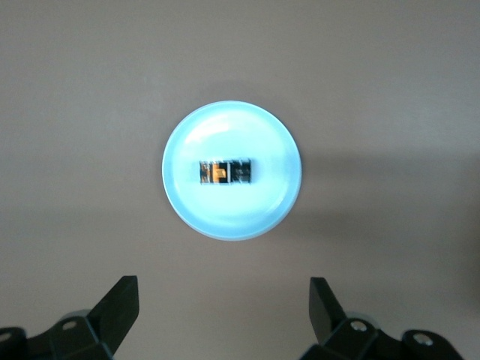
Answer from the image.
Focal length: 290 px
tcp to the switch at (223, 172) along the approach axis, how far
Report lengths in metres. 0.221m along the approach axis.
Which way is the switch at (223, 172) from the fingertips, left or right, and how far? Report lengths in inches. That's 0.6in left.
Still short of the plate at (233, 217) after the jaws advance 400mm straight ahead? No.
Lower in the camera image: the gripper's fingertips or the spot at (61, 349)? The spot at (61, 349) is lower in the camera image.
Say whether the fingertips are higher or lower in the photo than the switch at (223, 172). In the photo, the fingertips appear lower than the switch at (223, 172).
